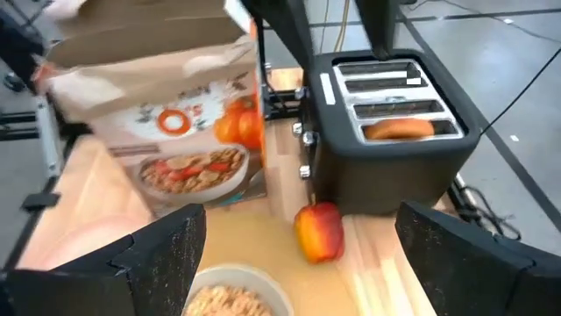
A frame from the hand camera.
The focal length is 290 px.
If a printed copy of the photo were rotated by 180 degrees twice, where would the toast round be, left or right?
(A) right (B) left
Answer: A
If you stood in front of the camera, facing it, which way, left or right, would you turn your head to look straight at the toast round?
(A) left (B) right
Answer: A
